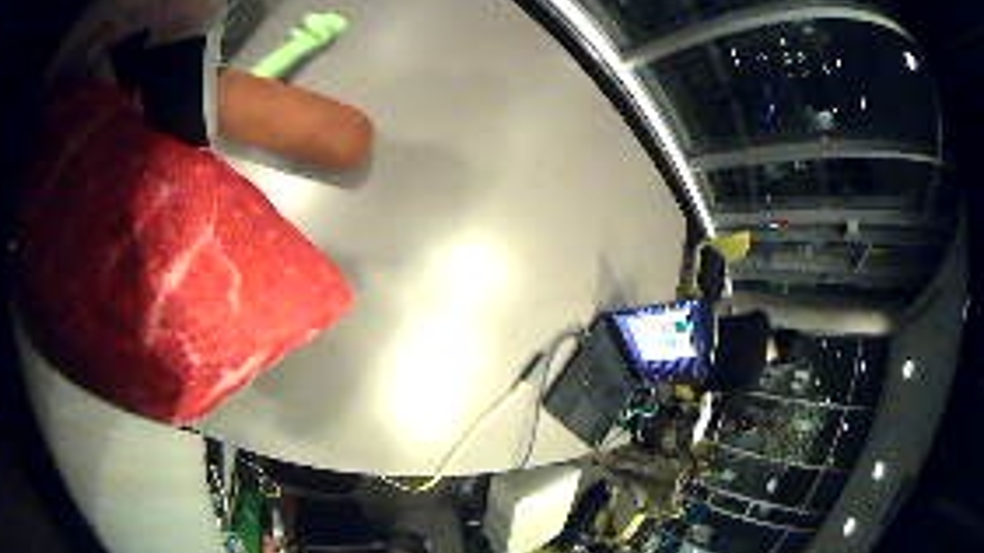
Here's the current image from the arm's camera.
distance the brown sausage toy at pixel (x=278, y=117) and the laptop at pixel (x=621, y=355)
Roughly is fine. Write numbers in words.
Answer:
eighty-three centimetres
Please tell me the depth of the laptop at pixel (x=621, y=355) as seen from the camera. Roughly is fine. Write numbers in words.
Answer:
sixty-four centimetres
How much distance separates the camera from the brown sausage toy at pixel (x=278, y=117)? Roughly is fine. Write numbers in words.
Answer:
nineteen centimetres
